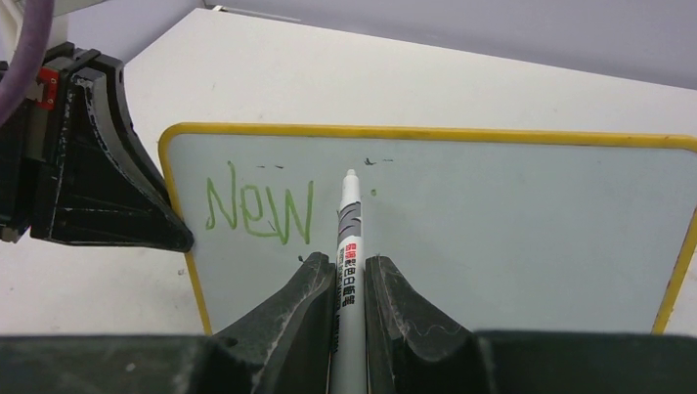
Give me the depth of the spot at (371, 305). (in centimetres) Roughly 9.9 centimetres
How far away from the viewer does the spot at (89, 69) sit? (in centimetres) Roughly 22.9 centimetres
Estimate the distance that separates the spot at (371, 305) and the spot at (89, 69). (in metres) Roughly 0.215 metres
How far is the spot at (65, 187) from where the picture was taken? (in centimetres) Roughly 23.7 centimetres
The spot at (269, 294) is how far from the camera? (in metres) Roughly 0.296 metres
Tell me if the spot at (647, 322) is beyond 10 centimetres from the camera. Yes
